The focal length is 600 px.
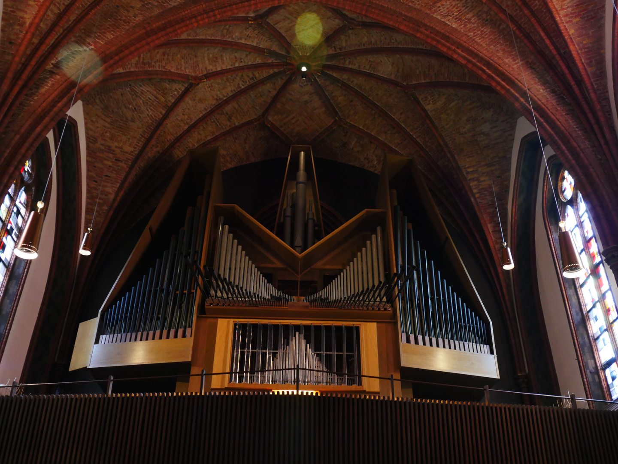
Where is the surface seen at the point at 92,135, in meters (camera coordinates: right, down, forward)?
(-5.10, -2.28, 14.16)

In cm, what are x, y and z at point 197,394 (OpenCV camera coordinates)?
(-160, 232, 860)

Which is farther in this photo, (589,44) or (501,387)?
(501,387)

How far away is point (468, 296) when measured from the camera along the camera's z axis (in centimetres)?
1182

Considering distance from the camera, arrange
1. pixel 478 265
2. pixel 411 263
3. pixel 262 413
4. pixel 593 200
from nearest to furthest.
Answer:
pixel 262 413 → pixel 593 200 → pixel 411 263 → pixel 478 265

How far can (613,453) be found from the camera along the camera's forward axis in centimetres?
839

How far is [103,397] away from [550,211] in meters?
10.2

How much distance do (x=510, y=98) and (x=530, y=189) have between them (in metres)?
3.41

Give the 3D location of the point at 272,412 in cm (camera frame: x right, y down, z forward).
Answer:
(-51, 253, 840)

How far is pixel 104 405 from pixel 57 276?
641 cm

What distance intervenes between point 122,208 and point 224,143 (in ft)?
10.8

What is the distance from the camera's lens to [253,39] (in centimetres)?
1426

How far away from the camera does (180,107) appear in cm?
1492

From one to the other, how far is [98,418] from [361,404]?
3.71m

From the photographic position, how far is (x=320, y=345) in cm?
1080

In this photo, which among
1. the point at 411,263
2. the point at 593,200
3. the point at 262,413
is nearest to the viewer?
the point at 262,413

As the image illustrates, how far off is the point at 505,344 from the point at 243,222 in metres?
6.62

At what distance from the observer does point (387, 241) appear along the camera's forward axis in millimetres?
12156

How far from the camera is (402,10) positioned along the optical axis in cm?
1195

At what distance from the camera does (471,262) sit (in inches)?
592

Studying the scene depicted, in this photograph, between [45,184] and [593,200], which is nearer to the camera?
[593,200]

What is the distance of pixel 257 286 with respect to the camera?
1134 cm
